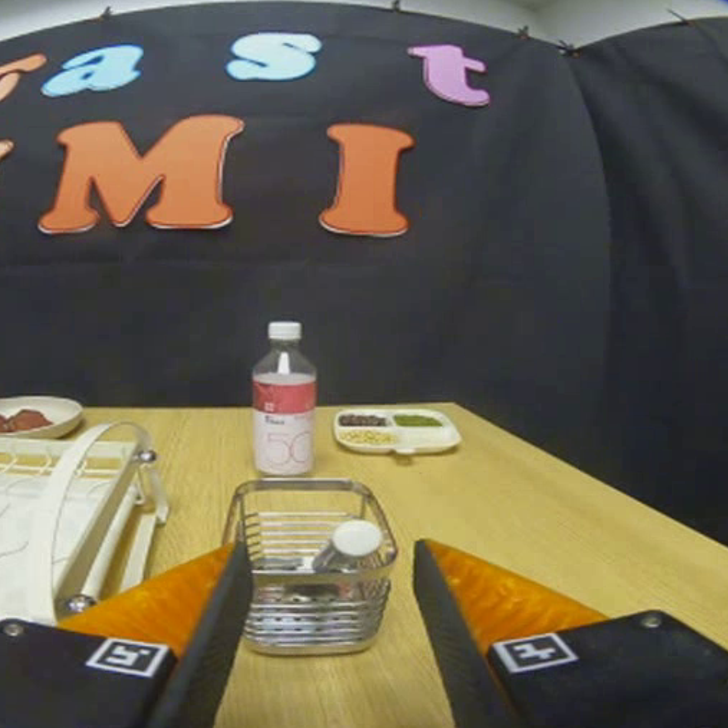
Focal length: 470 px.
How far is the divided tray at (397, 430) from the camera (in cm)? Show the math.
True span ≈ 16.2 cm
Edges: (333, 431), (458, 431)
Apparent span = 458 - 333 = 125 px
Depth = focal length · true span / apparent span = 470 · 16.2 / 125 = 60.9 cm
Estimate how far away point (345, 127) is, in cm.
67.7
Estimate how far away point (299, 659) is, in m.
0.219
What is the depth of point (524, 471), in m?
0.475
